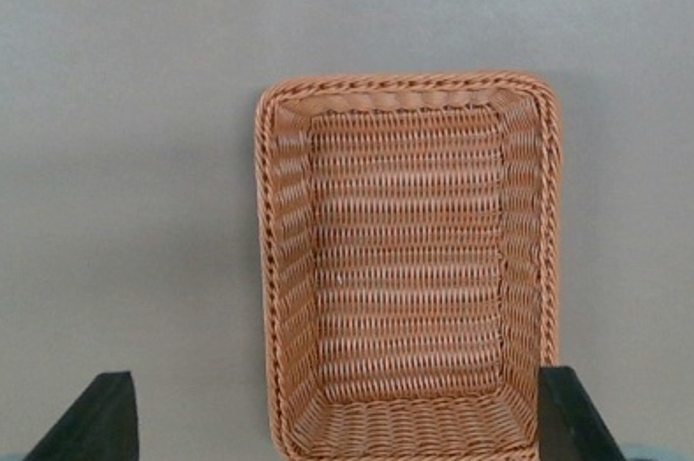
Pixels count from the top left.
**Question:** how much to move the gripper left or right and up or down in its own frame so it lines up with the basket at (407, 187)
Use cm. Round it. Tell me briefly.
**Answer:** You'd move 4 cm to the right and 4 cm down.

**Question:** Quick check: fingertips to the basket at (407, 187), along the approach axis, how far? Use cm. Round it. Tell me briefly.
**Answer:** The basket at (407, 187): 43 cm.

